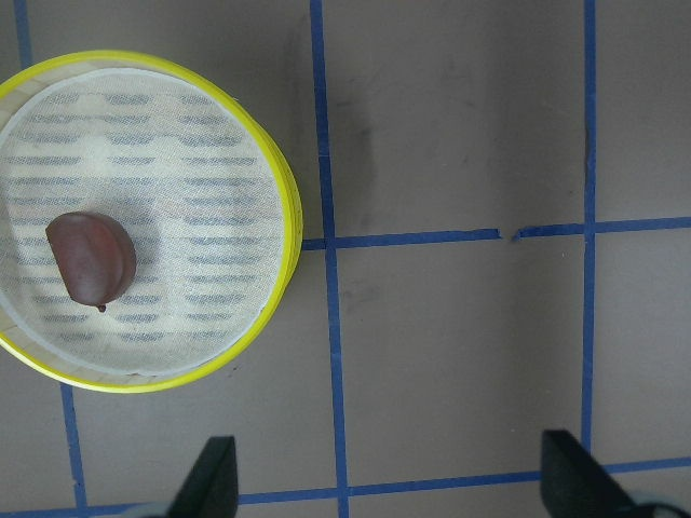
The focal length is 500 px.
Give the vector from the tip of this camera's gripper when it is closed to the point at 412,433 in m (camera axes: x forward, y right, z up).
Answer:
(0.312, 0.047, -0.108)

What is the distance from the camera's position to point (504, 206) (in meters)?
0.447

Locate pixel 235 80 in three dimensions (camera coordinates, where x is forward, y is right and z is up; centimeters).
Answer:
(42.1, -9.8, 14.8)

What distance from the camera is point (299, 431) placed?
466mm

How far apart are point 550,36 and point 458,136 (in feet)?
0.379

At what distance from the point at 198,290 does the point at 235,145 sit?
4.18 inches

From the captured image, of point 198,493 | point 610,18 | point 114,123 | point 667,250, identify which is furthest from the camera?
point 667,250

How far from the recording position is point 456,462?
18.82 inches

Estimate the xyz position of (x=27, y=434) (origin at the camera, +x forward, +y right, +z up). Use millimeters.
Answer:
(452, -296, -163)

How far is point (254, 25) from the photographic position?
0.416m

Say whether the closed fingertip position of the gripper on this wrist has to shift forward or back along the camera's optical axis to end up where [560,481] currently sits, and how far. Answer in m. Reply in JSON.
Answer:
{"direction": "back", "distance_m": 0.027}

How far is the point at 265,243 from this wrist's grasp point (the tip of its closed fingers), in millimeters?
215

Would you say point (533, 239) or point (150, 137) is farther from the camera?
point (533, 239)

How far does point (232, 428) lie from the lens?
1.516 feet

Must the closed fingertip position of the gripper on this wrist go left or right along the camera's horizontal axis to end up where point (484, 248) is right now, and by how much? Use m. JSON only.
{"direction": "right", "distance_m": 0.109}

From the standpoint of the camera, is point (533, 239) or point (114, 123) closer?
point (114, 123)

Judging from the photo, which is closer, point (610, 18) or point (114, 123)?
point (114, 123)

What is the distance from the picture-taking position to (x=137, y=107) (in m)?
0.336

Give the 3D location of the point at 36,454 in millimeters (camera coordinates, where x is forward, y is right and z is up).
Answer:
(455, -290, -183)

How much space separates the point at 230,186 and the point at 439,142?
0.630 feet

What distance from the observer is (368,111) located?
430mm

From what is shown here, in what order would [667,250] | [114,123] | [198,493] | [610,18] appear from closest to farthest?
[198,493], [114,123], [610,18], [667,250]

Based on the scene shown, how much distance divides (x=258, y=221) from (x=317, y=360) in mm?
166

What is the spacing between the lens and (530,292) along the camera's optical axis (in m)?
0.459

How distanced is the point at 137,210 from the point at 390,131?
8.50 inches

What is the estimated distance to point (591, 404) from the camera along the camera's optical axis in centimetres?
47.7

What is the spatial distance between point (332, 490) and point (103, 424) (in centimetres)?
22.1
